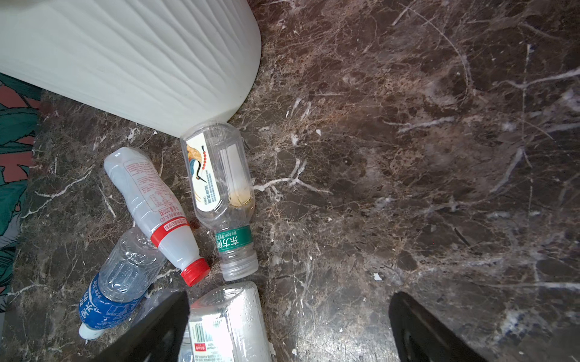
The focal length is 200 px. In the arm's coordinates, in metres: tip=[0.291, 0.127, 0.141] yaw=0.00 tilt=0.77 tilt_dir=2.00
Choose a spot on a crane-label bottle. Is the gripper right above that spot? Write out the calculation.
Crane-label bottle: pixel (219, 187)
Where the gripper would land: (334, 265)
Error right in the picture: about -0.104 m
Error up in the picture: about 0.072 m
Picture right, in the arm's axes = (cos(yaw), sin(yaw)) = (cos(0.00), sin(0.00)) = (1.000, 0.000)
Picture up, in the arm's axes = (-sin(yaw), cos(yaw)) = (0.000, 1.000)
Move = error right * picture right + error up * picture up = -0.104 * (1.000, 0.000) + 0.072 * (0.000, 1.000) = (-0.104, 0.072) m
Goal = tip + move = (0.291, 0.127) + (-0.104, 0.072) = (0.187, 0.199) m
Distance to move = sqrt((-0.104)^2 + 0.072^2) = 0.126 m
Lined up (within 0.02 m)? 0.126 >= 0.02, so no
